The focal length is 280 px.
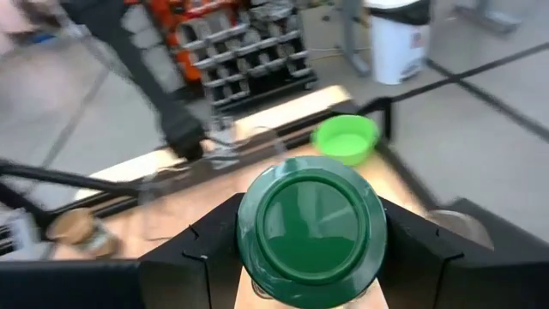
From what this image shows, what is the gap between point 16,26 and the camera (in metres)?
4.41

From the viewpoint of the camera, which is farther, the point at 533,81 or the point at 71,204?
the point at 533,81

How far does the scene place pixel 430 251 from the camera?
0.06 metres

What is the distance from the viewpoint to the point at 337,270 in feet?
0.25

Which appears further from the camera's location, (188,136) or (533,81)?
(533,81)

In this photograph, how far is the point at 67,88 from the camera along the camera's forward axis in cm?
374.6

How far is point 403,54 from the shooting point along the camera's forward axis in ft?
6.49

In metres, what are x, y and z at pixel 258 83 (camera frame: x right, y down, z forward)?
(-0.145, -0.611, 2.326)

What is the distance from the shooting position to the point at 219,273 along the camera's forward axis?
0.223ft

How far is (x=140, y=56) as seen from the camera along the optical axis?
1.651 ft

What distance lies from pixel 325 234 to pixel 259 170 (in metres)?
0.53

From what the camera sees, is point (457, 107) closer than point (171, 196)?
No

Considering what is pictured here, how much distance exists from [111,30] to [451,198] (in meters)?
1.51

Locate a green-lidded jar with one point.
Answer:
[312,225]

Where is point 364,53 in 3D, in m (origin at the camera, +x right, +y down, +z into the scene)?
(0.809, -0.943, 2.532)

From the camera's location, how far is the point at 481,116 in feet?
5.57

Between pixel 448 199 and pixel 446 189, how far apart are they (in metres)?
0.06

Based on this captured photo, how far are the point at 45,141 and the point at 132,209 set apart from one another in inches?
120.03
